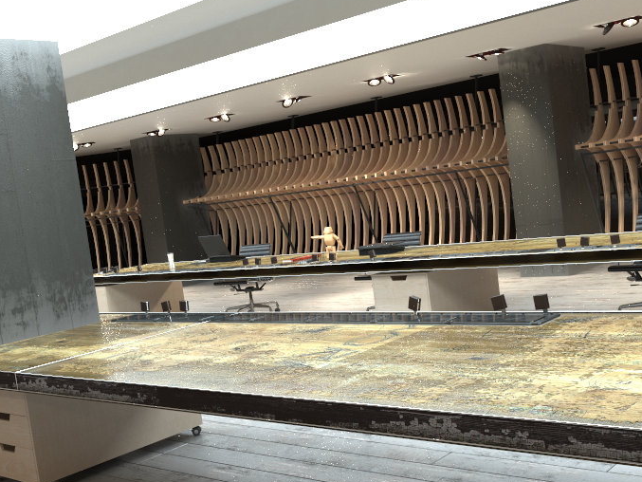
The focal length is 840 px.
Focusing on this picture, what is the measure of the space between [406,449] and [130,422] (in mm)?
1583

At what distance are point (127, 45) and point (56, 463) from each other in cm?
371

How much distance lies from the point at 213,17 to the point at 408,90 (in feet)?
24.2

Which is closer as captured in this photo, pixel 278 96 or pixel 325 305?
pixel 325 305

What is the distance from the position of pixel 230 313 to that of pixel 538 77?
6522 mm

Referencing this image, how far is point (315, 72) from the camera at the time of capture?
9.92m

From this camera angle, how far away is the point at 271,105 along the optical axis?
12846mm

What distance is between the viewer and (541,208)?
1034 cm

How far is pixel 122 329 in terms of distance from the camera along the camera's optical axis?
4865 mm

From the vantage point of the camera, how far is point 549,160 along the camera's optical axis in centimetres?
1020

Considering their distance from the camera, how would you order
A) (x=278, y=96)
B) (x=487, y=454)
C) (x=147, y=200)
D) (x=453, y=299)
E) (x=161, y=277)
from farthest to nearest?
1. (x=147, y=200)
2. (x=278, y=96)
3. (x=161, y=277)
4. (x=453, y=299)
5. (x=487, y=454)

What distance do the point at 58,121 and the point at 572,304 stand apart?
17.1ft

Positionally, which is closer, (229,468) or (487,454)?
(487,454)

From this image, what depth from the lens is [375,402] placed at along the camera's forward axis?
2510mm

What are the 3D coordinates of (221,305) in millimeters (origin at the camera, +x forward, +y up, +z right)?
(11625, -903, -1384)

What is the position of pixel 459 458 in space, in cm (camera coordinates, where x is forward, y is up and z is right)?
(413, -107, 68)

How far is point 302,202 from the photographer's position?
14.6 m

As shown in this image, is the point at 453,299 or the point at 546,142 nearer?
the point at 453,299

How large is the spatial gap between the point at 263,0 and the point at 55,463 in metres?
3.42

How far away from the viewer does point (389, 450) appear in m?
4.40

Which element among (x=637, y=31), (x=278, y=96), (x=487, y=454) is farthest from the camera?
(x=278, y=96)

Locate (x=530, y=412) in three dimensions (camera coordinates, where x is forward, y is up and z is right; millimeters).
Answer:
(2216, -451, 552)

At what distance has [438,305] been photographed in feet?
22.8
